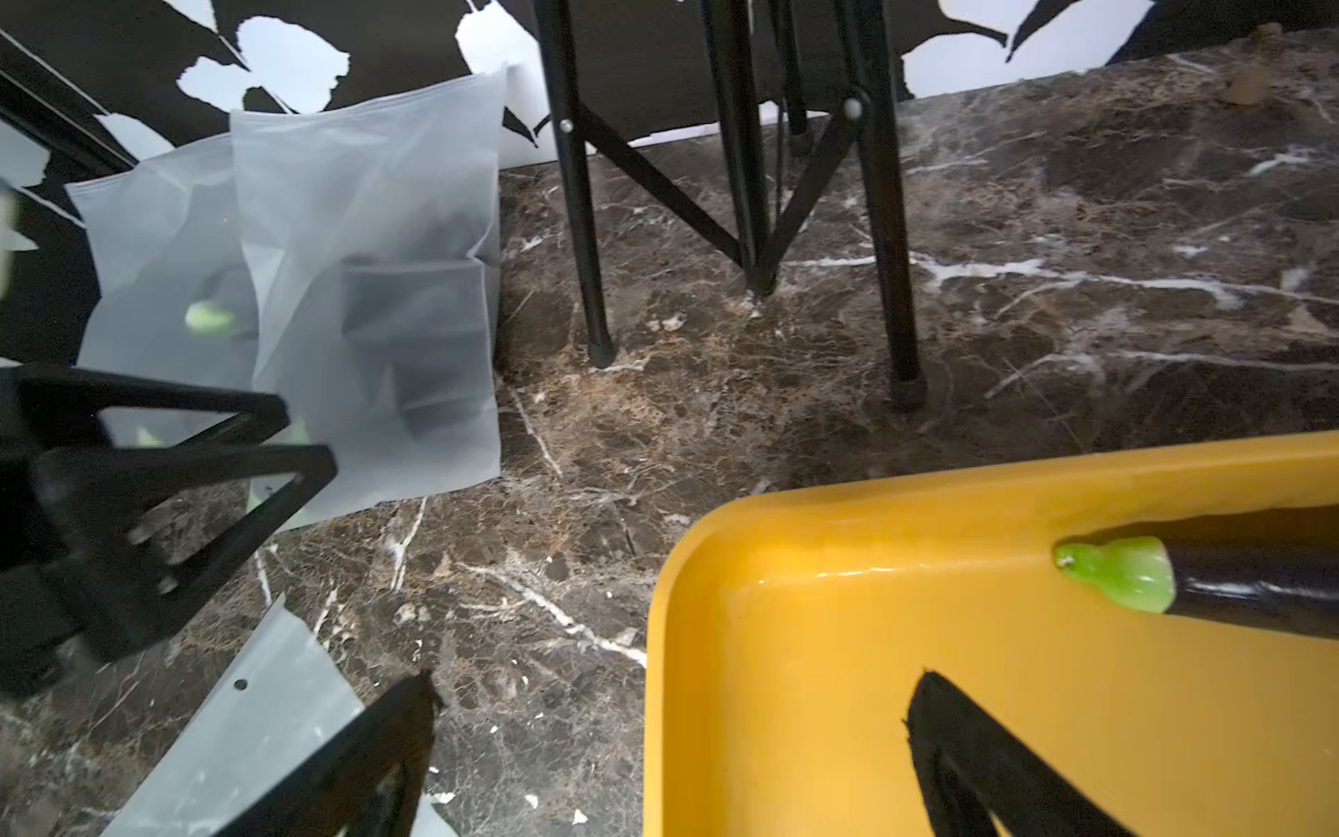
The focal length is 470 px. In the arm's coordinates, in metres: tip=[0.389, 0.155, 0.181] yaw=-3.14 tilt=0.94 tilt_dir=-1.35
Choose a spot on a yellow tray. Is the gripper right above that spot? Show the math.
Yellow tray: at (830, 591)
Spot straight below the gripper: (756, 683)
Error right in the picture ≈ 0.041 m
Error up in the picture ≈ 0.041 m
Picture right, in the arm's axes = (cos(yaw), sin(yaw)) = (cos(-3.14), sin(-3.14)) = (-1.000, -0.002)
Picture up, in the arm's axes = (-sin(yaw), cos(yaw)) = (0.002, -1.000)
Move = error right × picture right + error up × picture up = 0.041 × (-1.000, -0.002) + 0.041 × (0.002, -1.000) = (-0.041, -0.041) m
Target = tip + move = (0.389, 0.155) + (-0.041, -0.041) = (0.348, 0.114) m
Length of the move = √((-0.041)² + (-0.041)²) = 0.058 m
Lined up (within 0.02 m)? 0.058 ≥ 0.02, so no
